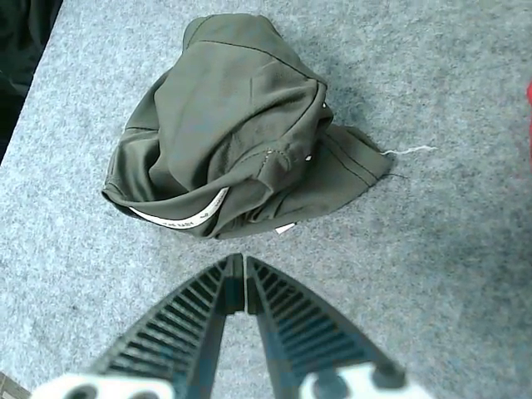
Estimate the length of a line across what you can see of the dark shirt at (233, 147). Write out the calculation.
Physical size ≈ 13.2 cm
Endpoints: (151, 222), (315, 73)
Apparent size = sqrt((315 - 151)^2 + (222 - 73)^2) = 222 px
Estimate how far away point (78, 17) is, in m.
0.39
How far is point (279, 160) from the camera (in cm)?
18.2
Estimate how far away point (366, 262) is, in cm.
22.9
